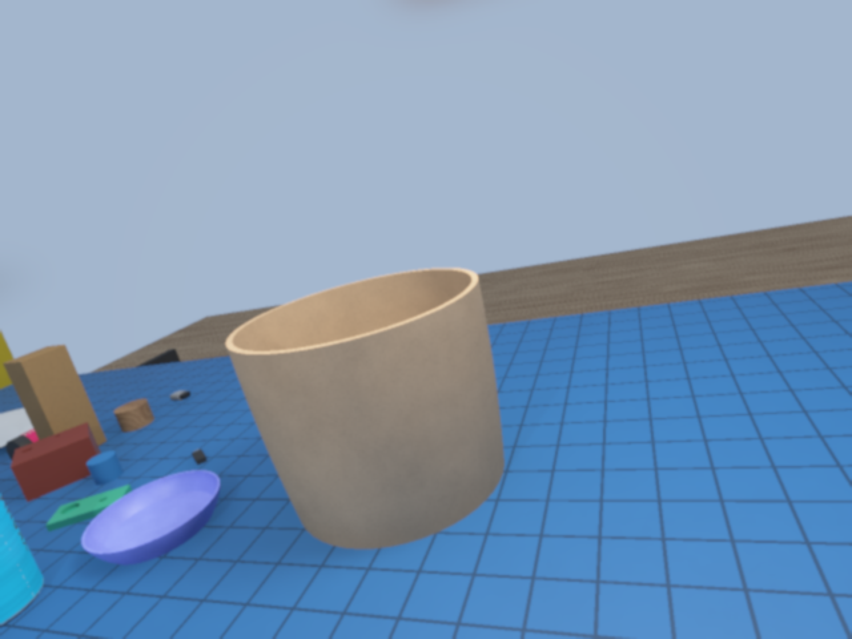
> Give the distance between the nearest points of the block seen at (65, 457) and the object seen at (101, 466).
1.9 cm.
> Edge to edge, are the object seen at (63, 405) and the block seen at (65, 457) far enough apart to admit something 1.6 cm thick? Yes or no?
No.
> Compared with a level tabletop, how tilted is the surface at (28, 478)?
90°.
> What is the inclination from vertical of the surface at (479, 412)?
4°.
